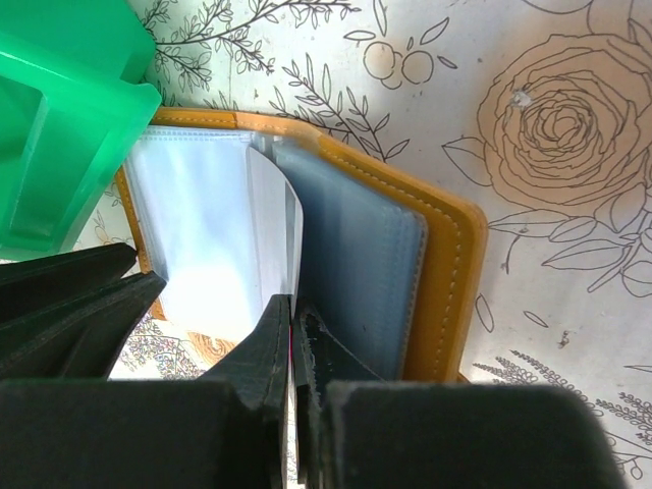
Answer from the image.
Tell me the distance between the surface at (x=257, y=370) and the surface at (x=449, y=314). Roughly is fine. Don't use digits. Five centimetres.
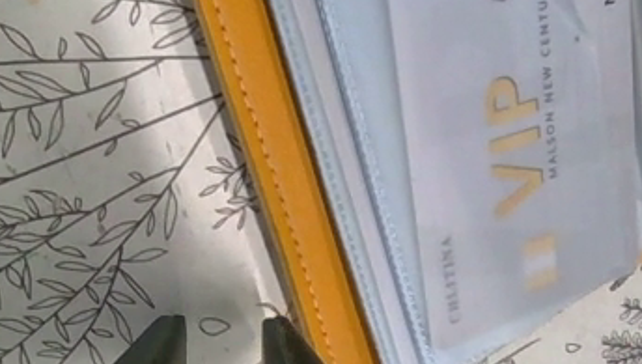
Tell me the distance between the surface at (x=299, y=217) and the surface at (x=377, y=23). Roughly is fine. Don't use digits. Four centimetres.
